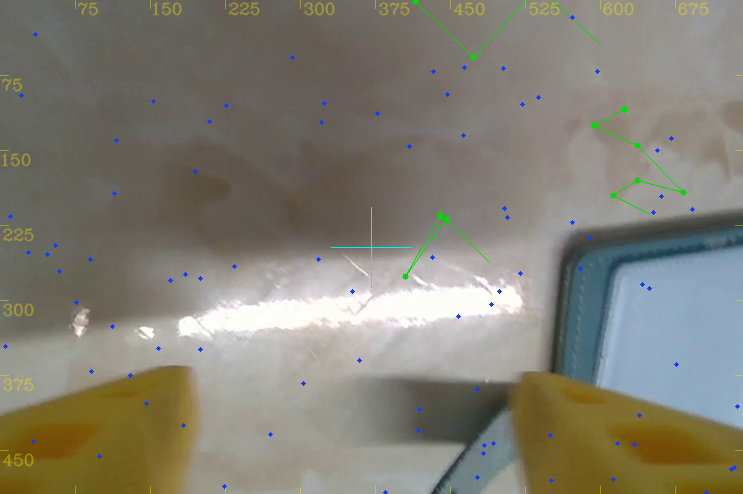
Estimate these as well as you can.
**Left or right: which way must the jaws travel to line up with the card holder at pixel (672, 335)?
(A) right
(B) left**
A

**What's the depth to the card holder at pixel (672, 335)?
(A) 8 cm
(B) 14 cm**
B

